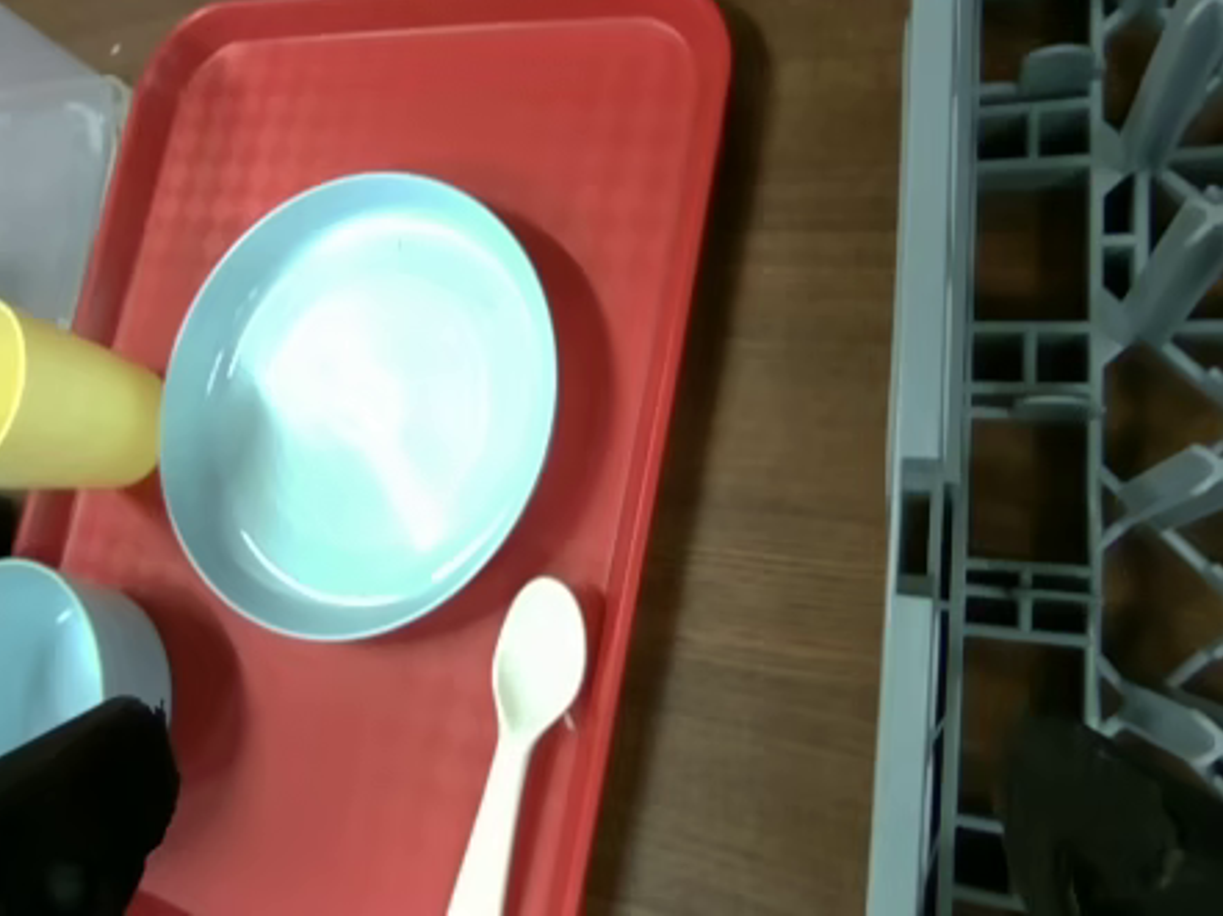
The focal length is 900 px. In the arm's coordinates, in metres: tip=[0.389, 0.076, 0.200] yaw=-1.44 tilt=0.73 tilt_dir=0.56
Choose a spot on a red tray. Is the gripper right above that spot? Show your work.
Red tray: at (527, 87)
Spot straight below the gripper: (808, 662)
Offset right in the image ≈ -0.101 m
Offset up in the image ≈ 0.226 m
Image right, in the arm's axes = (cos(yaw), sin(yaw)) = (cos(-1.44), sin(-1.44)) = (0.130, -0.991)
Image up, in the arm's axes = (-sin(yaw), cos(yaw)) = (0.991, 0.130)
Move = offset right × image right + offset up × image up = -0.101 × (0.130, -0.991) + 0.226 × (0.991, 0.130) = (0.211, 0.129) m
New position = tip + move = (0.389, 0.076) + (0.211, 0.129) = (0.600, 0.205) m
Distance to move = √(0.211² + 0.129²) = 0.247 m
Lined up (within 0.02 m)? 0.247 ≥ 0.02, so no
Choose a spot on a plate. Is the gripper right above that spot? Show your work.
Plate: at (361, 363)
Spot straight below the gripper: (808, 662)
Offset right in the image ≈ -0.174 m
Offset up in the image ≈ 0.116 m
Image right, in the arm's axes = (cos(yaw), sin(yaw)) = (cos(-1.44), sin(-1.44)) = (0.130, -0.991)
Image up, in the arm's axes = (-sin(yaw), cos(yaw)) = (0.991, 0.130)
Move = offset right × image right + offset up × image up = -0.174 × (0.130, -0.991) + 0.116 × (0.991, 0.130) = (0.092, 0.188) m
New position = tip + move = (0.389, 0.076) + (0.092, 0.188) = (0.481, 0.264) m
Distance to move = √(0.092² + 0.188²) = 0.209 m
Lined up (within 0.02 m)? 0.209 ≥ 0.02, so no
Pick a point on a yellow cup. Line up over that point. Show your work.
Yellow cup: at (23, 408)
Spot straight below the gripper: (808, 662)
Offset right in the image ≈ -0.271 m
Offset up in the image ≈ 0.088 m
Image right, in the arm's axes = (cos(yaw), sin(yaw)) = (cos(-1.44), sin(-1.44)) = (0.130, -0.991)
Image up, in the arm's axes = (-sin(yaw), cos(yaw)) = (0.991, 0.130)
Move = offset right × image right + offset up × image up = -0.271 × (0.130, -0.991) + 0.088 × (0.991, 0.130) = (0.052, 0.280) m
New position = tip + move = (0.389, 0.076) + (0.052, 0.280) = (0.441, 0.356) m
Distance to move = √(0.052² + 0.280²) = 0.285 m
Already lined up (within 0.02 m)? 0.285 ≥ 0.02, so no
